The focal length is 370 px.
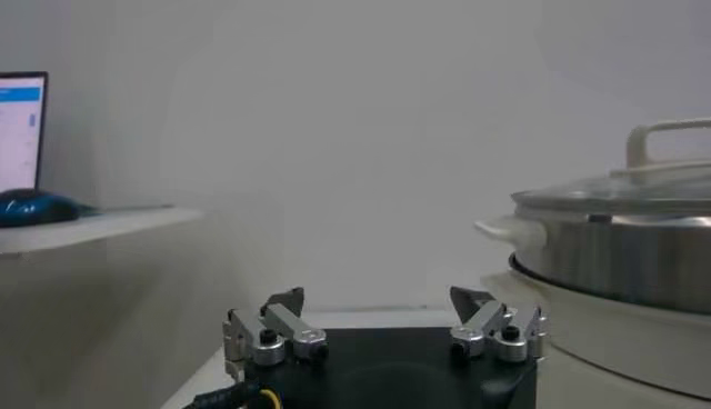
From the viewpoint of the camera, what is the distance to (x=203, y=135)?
26.76 inches

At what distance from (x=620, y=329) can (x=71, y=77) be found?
2.997ft

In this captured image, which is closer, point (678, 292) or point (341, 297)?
point (678, 292)

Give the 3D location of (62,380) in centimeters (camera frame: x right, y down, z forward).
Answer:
(-58.8, 34.2, 71.7)

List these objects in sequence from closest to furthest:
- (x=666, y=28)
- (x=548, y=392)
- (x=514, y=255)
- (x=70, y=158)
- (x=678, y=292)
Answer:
1. (x=678, y=292)
2. (x=548, y=392)
3. (x=514, y=255)
4. (x=666, y=28)
5. (x=70, y=158)

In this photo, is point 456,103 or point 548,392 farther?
point 456,103

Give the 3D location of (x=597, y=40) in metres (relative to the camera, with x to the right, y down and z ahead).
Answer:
(0.409, -0.287, 0.621)

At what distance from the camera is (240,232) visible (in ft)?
2.255

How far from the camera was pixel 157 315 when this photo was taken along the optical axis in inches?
27.69

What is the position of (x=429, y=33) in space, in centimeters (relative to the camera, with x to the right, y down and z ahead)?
(12.4, -30.7, 64.1)

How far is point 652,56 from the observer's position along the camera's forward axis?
615 millimetres

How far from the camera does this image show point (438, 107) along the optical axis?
65.2 centimetres

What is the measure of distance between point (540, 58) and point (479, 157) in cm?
19.8

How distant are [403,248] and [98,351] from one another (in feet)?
2.076

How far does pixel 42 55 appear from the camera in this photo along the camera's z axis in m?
0.687

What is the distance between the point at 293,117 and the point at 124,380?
613mm

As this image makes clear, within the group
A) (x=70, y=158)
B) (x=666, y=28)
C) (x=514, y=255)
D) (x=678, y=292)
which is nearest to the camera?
(x=678, y=292)

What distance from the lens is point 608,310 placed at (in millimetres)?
262

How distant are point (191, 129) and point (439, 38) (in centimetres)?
48.2

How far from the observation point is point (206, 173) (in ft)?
2.244

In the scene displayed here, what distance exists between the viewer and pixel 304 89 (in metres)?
0.664

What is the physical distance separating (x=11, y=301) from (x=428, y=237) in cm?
82.2

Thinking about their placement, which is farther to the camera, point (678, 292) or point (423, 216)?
point (423, 216)
